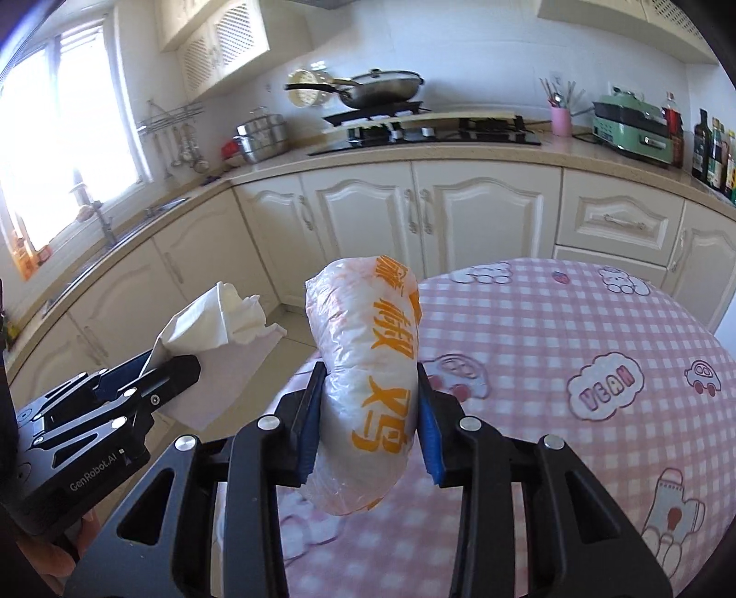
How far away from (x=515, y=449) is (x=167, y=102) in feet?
6.532

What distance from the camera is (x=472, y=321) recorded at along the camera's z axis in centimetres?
27.8

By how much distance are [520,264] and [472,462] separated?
13.24 inches

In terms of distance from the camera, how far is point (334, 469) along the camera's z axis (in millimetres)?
87

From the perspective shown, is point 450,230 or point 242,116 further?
point 242,116

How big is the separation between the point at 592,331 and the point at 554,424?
0.397ft

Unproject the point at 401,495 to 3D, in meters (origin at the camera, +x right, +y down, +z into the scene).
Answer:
(0.024, 0.137, 0.163)

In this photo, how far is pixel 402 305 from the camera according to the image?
12.4 centimetres

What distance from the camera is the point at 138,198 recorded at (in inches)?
43.85

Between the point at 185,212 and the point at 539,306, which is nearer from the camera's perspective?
the point at 539,306

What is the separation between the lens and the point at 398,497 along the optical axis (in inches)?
6.40

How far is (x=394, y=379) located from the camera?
9.7 cm

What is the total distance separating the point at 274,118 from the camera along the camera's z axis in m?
1.220

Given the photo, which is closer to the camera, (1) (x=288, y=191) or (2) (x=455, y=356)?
(2) (x=455, y=356)

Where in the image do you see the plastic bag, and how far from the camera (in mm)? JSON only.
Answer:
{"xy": [368, 382], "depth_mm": 95}

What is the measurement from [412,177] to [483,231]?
0.253 meters

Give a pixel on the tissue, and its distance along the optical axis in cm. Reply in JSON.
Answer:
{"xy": [221, 317], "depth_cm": 13.5}

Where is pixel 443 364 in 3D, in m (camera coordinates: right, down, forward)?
(0.069, 0.059, 0.246)

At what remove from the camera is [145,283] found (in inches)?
32.10

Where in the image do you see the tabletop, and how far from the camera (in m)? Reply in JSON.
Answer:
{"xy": [574, 322], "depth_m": 0.241}
